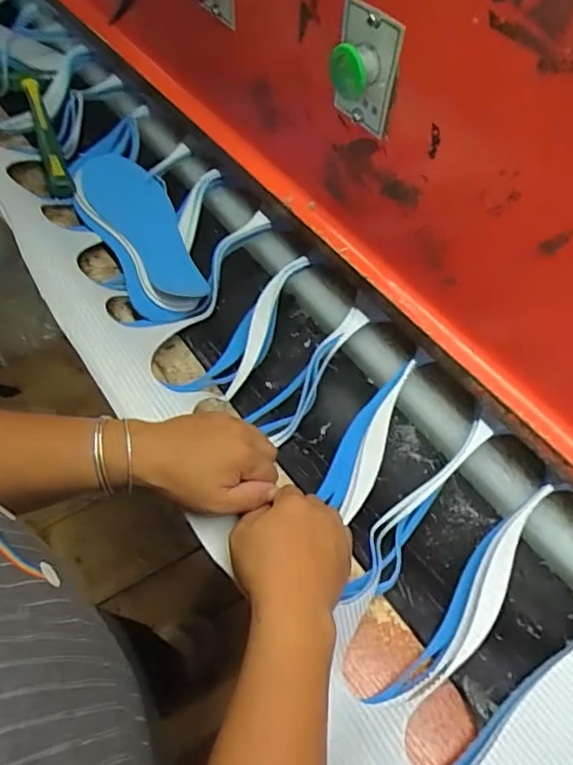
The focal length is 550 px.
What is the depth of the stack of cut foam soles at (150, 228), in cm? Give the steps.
Edges: (95, 155), (190, 315)
Actual span across the view ≈ 22.3 cm
Span in pixels = √((190 − 95)² + (315 − 155)²) = 186 px
Distance = focal length × actual span / span in pixels = 550 × 22.3 / 186 = 65.9 cm
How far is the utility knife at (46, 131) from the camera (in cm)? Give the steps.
Edges: (24, 77), (64, 199)
Actual span across the view ≈ 16.8 cm
Span in pixels = √((64 − 24)² + (199 − 77)²) = 128 px
Distance = focal length × actual span / span in pixels = 550 × 16.8 / 128 = 72.2 cm
